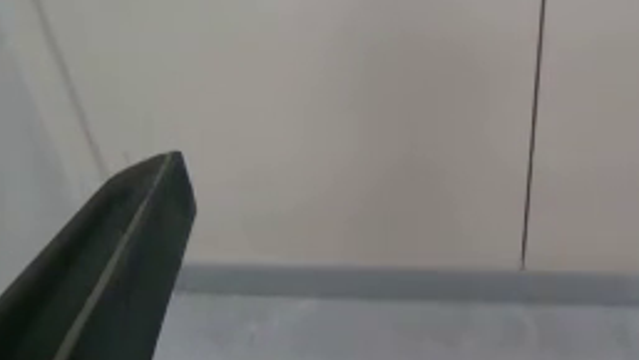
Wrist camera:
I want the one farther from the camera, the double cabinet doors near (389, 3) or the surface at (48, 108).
It would be the surface at (48, 108).
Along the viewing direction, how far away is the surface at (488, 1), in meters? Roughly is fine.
About 0.64 m.
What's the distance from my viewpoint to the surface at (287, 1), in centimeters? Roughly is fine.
Roughly 66 cm.
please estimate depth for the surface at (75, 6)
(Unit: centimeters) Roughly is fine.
The surface at (75, 6) sits about 69 cm away.
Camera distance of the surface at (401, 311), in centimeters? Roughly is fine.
Depth: 97 cm.
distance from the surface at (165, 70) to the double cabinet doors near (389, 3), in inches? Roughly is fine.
Roughly 8 in in a straight line.
